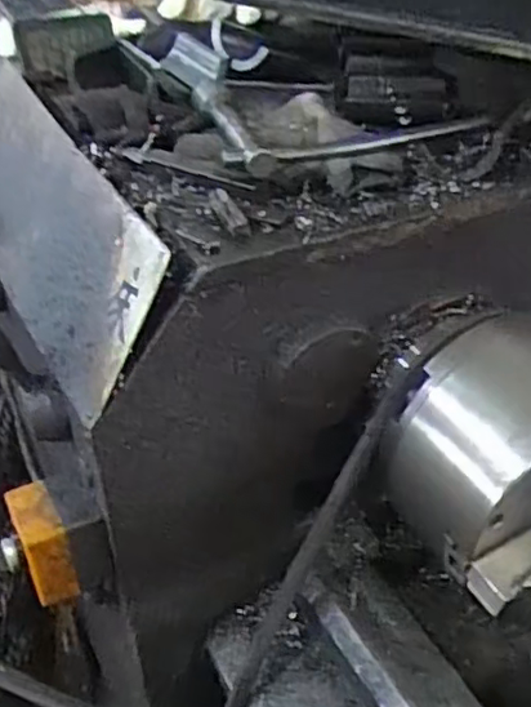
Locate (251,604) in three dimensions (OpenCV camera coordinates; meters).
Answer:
(-0.014, 0.246, 0.740)

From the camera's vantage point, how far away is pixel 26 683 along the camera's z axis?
0.639 m

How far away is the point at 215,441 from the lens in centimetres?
58.2

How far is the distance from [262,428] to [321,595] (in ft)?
0.588

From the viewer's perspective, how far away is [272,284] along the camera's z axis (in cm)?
54.2

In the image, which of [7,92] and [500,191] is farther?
[7,92]

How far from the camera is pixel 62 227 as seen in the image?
0.613 metres

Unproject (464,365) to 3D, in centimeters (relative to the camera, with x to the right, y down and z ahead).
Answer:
(14.8, 0.9, 56.6)

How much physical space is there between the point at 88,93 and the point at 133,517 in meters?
0.356

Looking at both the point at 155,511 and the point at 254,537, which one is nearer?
the point at 155,511

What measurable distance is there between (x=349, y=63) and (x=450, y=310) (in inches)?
12.79

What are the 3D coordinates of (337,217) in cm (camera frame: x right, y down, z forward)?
(5.2, -9.8, 56.7)

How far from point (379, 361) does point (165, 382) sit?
17.2 cm

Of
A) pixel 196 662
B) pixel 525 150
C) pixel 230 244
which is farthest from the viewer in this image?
pixel 196 662

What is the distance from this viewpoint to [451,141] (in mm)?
621

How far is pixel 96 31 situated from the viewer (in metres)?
0.748

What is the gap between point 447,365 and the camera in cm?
57.1

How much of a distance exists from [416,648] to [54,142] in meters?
0.510

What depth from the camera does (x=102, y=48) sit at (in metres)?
0.721

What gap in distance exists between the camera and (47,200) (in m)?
0.640

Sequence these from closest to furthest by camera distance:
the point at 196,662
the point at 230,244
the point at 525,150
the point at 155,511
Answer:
the point at 230,244, the point at 155,511, the point at 525,150, the point at 196,662

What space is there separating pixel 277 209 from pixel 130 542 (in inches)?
11.00
